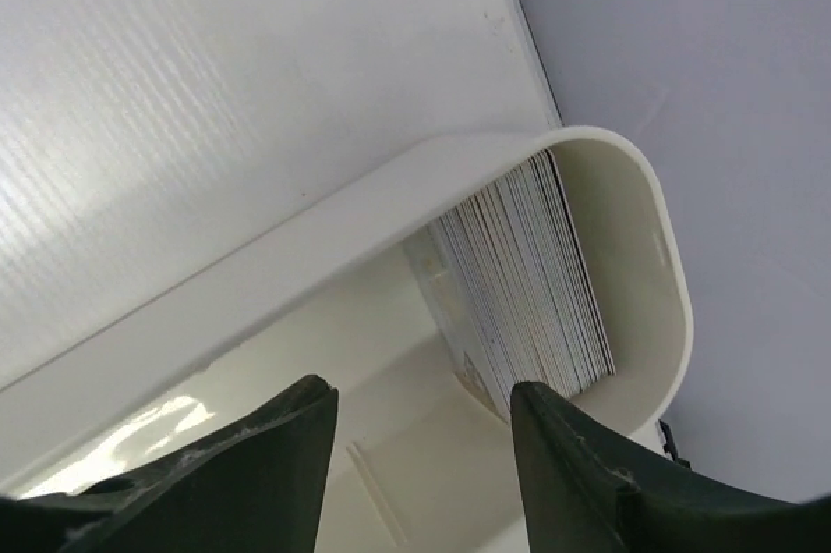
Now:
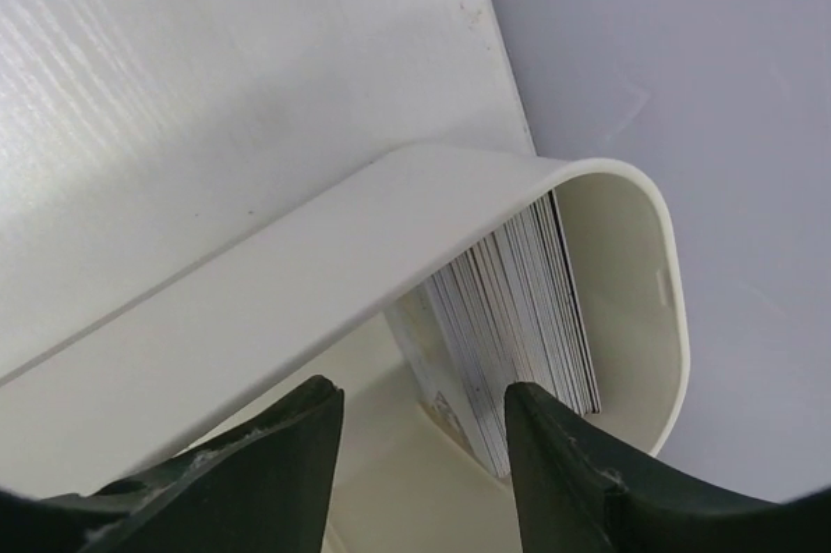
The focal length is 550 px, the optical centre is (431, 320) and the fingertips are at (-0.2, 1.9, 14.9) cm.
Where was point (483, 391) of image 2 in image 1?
[497, 343]
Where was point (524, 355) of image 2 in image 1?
[536, 313]
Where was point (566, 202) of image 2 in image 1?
[567, 169]
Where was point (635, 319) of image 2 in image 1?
[639, 280]
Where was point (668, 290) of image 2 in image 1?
[665, 252]
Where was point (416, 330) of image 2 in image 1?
[444, 297]
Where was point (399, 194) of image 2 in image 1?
[419, 169]
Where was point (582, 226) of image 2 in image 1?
[583, 192]
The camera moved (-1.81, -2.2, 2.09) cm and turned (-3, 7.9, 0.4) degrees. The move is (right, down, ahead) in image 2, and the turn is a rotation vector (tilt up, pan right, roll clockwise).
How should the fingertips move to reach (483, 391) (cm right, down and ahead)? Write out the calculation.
Match in image 1: (497, 343)
Lens distortion: small
Corrected for the turn = (497, 343) rotated by (3, -7.9, -0.4) degrees = (421, 314)
Shift in y = 314 - 391 = -77 px
Pixels from centre = 314 - 320 = -6 px
Depth = (focal length × move down - pixels from centre × move ahead) / shift = (550 × (-2.2) - (-6) × 2.09) / (-77) = (-1210 - (-12.54)) / (-77) = -1197.46 / (-77) = 15.6 cm
Right of the camera = (x - centre x) × depth / focal length = (483 - 431) × 15.6 / 550 = 1.5 cm
Down from the camera = (y - centre y) × depth / focal length = (391 - 320) × 15.6 / 550 = 2.0 cm
Offset = (right, down, depth) - fingertips = (1.5, 2.0, 15.6) - (-0.2, 1.9, 14.9) = (1.7, 0.1, 0.7) cm
Between the fingers? yes
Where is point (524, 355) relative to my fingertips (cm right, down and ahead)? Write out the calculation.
Match in image 1: (536, 313)
Lens distortion: small
Corrected for the turn = (536, 313) rotated by (3, -7.9, -0.4) degrees = (459, 284)
Shift in y = 284 - 355 = -71 px
Pixels from centre = 284 - 320 = -36 px
Depth = (focal length × move down - pixels from centre × move ahead) / shift = (550 × (-2.2) - (-36) × 2.09) / (-71) = (-1210 - (-75.24)) / (-71) = -1134.76 / (-71) = 16.0 cm
Right of the camera = (x - centre x) × depth / focal length = (524 - 431) × 16.0 / 550 = 2.7 cm
Down from the camera = (y - centre y) × depth / focal length = (355 - 320) × 16.0 / 550 = 1.0 cm
Offset = (right, down, depth) - fingertips = (2.7, 1.0, 16.0) - (-0.2, 1.9, 14.9) = (2.9, -0.9, 1.1) cm
Between the fingers? maybe
